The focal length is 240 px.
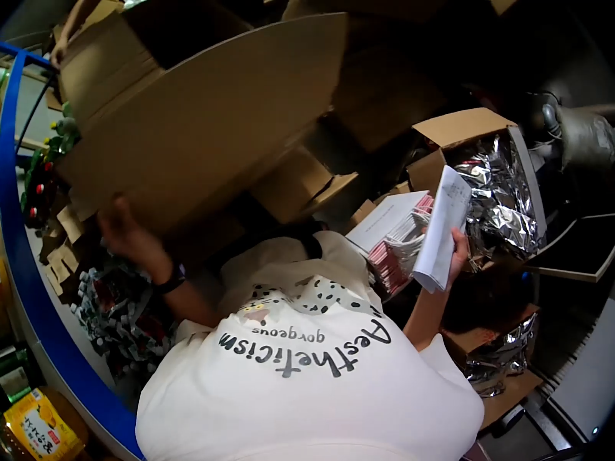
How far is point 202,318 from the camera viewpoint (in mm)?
320

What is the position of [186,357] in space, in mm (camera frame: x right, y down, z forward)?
(-141, 151, 222)

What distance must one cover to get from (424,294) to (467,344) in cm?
42.4

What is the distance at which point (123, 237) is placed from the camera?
234 mm

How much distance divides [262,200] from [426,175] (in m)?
0.46

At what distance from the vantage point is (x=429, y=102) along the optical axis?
1.05 m

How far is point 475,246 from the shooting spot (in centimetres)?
48.9

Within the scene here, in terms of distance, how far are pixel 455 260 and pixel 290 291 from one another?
28.9 cm

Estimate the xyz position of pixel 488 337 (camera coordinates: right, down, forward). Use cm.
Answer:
(57.8, 32.9, 52.2)

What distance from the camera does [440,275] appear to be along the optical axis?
0.31 metres

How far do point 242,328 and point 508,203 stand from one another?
0.71m

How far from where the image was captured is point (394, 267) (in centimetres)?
51.0

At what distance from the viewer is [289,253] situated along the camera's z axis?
477mm

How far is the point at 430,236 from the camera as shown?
0.33 metres

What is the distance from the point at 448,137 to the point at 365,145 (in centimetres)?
65.5

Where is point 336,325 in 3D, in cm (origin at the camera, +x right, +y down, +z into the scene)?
(3.5, 11.1, 26.0)

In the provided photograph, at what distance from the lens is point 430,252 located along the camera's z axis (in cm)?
31.6
